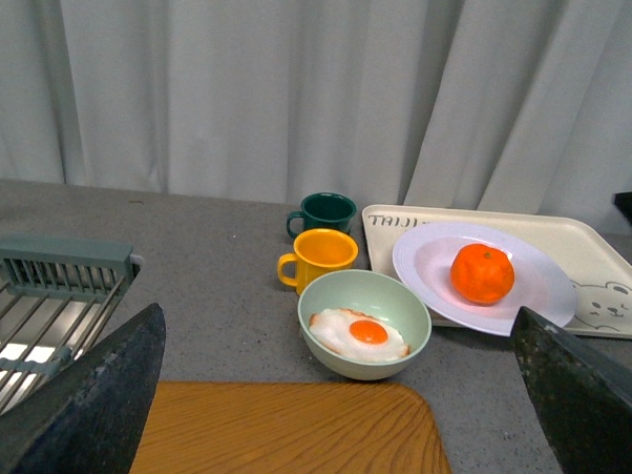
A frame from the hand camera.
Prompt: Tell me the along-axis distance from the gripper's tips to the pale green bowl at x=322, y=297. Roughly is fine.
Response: 0.29 metres.

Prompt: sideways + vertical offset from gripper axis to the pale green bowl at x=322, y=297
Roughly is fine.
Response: Right by 0.02 metres, down by 0.22 metres.

